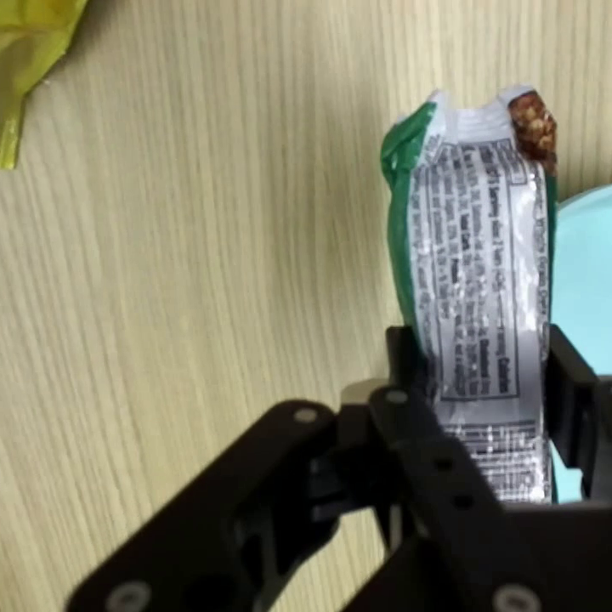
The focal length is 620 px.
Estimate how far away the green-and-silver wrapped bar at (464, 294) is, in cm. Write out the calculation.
Real size ~ 3.5 cm
Edges: (398, 294), (551, 294)
Size in pixels = 551 - 398 = 153 px
Distance from the camera = focal length * real size / size in pixels = 620 * 3.5 / 153 = 14.2 cm
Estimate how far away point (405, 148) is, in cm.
14.7
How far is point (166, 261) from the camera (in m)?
0.24
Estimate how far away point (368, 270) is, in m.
0.25
